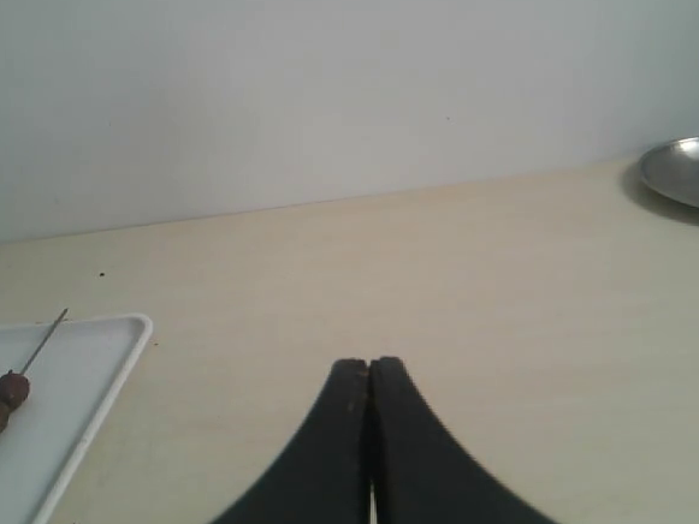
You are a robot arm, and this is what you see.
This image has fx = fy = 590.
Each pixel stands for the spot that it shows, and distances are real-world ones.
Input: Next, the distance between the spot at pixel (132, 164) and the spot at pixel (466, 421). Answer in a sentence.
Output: The direct distance between the spot at pixel (132, 164) and the spot at pixel (466, 421) works out to 48.6 centimeters.
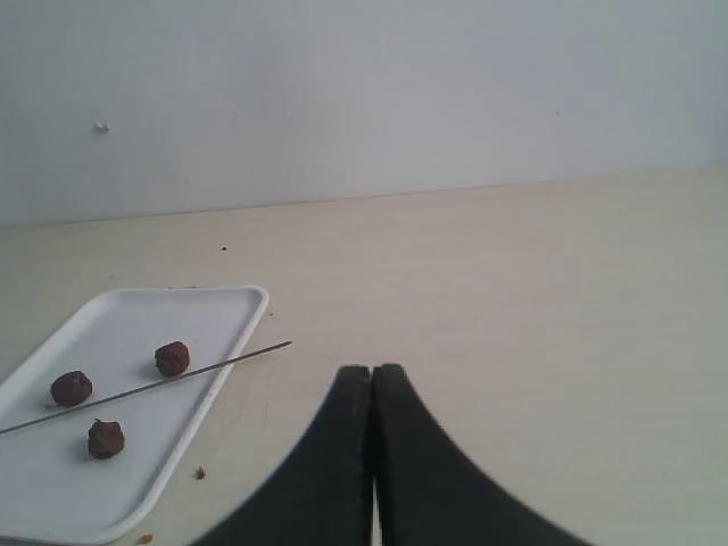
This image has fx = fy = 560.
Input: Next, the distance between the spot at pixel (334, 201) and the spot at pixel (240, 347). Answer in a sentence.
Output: The direct distance between the spot at pixel (334, 201) and the spot at pixel (240, 347) works out to 29.6 centimeters.
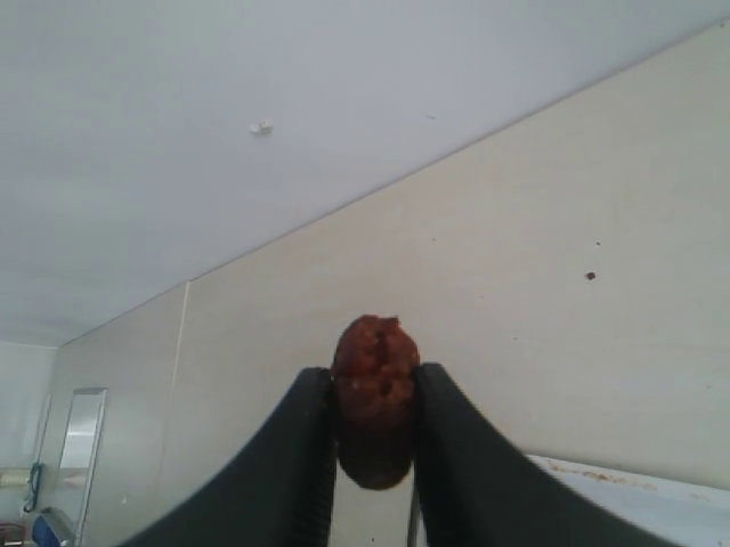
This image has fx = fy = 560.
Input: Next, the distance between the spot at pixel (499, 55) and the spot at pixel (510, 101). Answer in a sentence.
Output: The direct distance between the spot at pixel (499, 55) and the spot at pixel (510, 101) works out to 4.8 centimeters.
